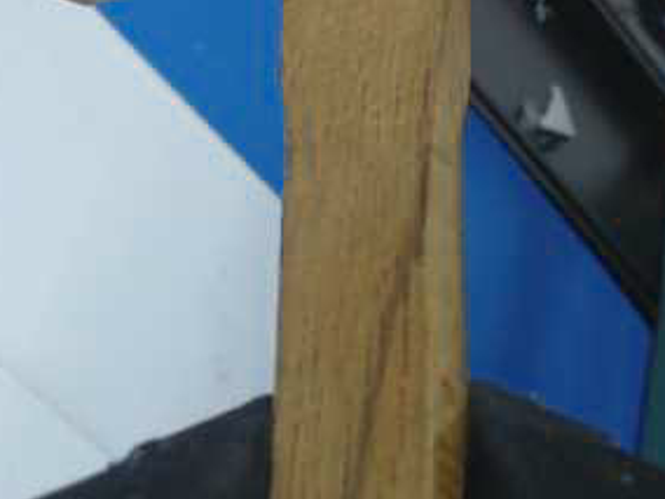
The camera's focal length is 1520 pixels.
Distance of the spot at (579, 64) from the lens? Round it.
Answer:
0.69 metres
Distance of the spot at (1, 326) from the lens? Round it.
Answer:
0.39 metres
Distance of the spot at (207, 40) from the lens? Round it.
Answer:
0.52 metres
Distance of the spot at (314, 404) from the lens? Round it.
Answer:
0.13 metres
Distance of the spot at (120, 71) from the lens? Round it.
Answer:
0.47 metres
